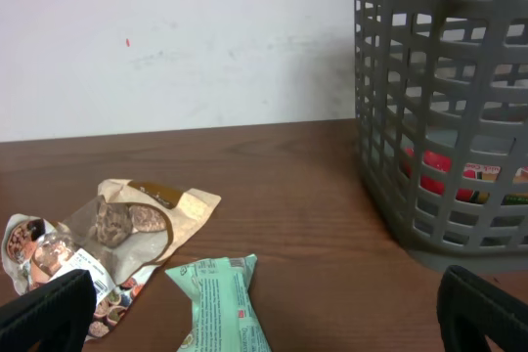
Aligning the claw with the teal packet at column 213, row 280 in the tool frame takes 2 centimeters left and 11 centimeters down.
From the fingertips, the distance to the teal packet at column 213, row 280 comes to 16 centimeters.
